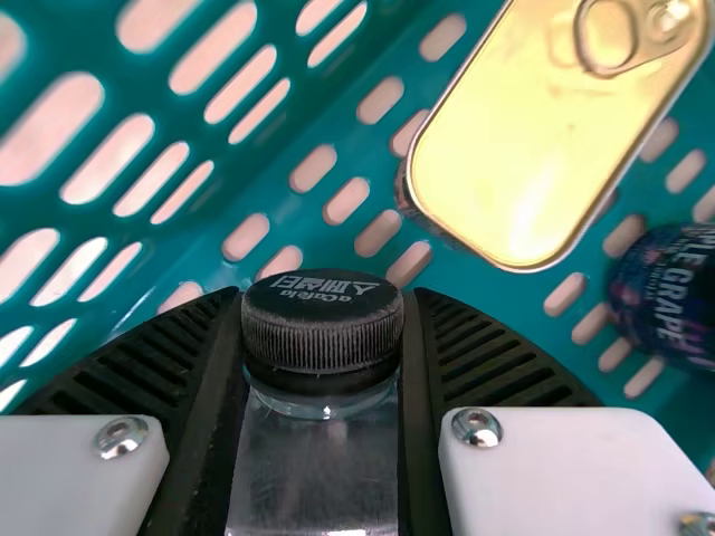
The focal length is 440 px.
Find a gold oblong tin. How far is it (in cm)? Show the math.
Location: (540, 123)
Edges: (474, 49), (633, 158)
Apparent span = √((633 − 474)² + (158 − 49)²) = 193 px
Actual span ≈ 5.6 cm
Depth = focal length × actual span ÷ apparent span = 440 × 5.6 ÷ 193 = 12.8 cm
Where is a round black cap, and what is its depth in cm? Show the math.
Location: (321, 328)
Edges: (242, 332), (401, 332)
Apparent span = 401 − 242 = 159 px
Actual span ≈ 3.8 cm
Depth = focal length × actual span ÷ apparent span = 440 × 3.8 ÷ 159 = 10.5 cm
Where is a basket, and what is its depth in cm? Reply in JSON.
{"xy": [194, 145], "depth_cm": 11.6}
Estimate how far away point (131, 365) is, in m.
0.088
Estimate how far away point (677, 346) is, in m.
0.146
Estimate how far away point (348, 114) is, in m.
0.168
